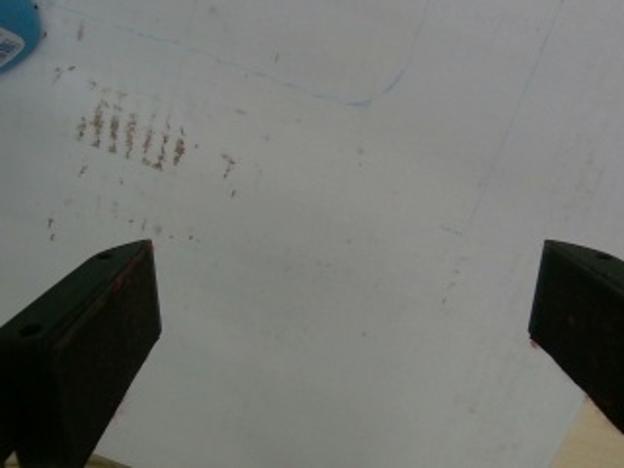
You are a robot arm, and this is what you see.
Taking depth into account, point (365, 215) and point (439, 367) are 11.7 centimetres apart.
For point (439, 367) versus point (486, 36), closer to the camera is point (486, 36).
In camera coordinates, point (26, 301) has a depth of 30.4 centimetres.
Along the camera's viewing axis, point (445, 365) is 29.0 centimetres out.
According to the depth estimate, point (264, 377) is 30.1 centimetres from the camera.
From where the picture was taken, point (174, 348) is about 30.2 centimetres away.
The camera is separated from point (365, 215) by 27.5 centimetres.
